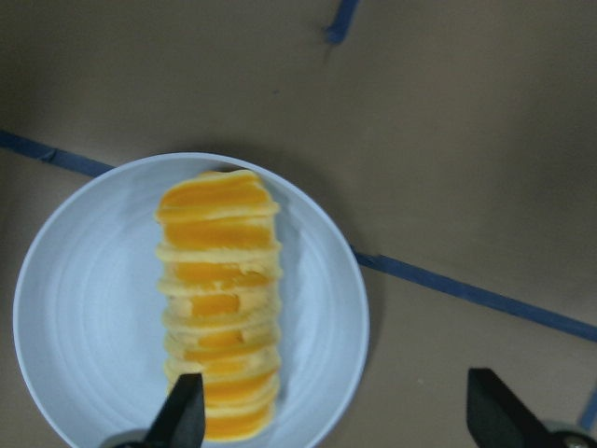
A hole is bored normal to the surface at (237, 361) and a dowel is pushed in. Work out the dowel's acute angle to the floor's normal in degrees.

24

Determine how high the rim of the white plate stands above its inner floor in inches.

0.9

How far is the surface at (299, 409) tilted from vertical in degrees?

58

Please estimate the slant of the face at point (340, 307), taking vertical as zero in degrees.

57

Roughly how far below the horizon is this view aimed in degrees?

83

